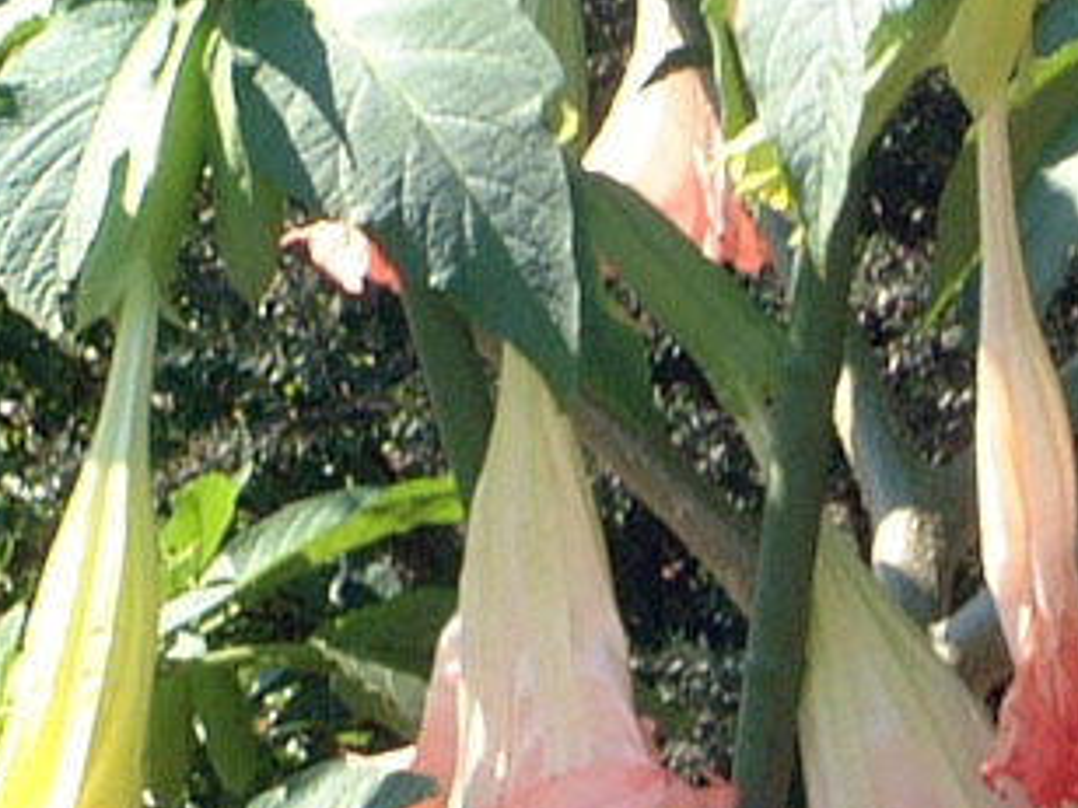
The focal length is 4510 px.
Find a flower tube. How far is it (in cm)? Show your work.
Position in the image: (1037, 529)
Edges: (981, 117), (1072, 802)
Size in the image = sqrt((1072 - 981)^2 + (802 - 117)^2) = 691 px
Actual size ≈ 18.4 cm
Distance from the camera = focal length * actual size / size in the image = 4510 * 18.4 / 691 = 120.1 cm
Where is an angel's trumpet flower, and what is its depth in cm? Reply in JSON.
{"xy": [75, 711], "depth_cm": 120.8}
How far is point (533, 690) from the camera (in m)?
1.272
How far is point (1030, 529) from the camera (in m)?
1.191
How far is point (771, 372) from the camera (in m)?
1.287
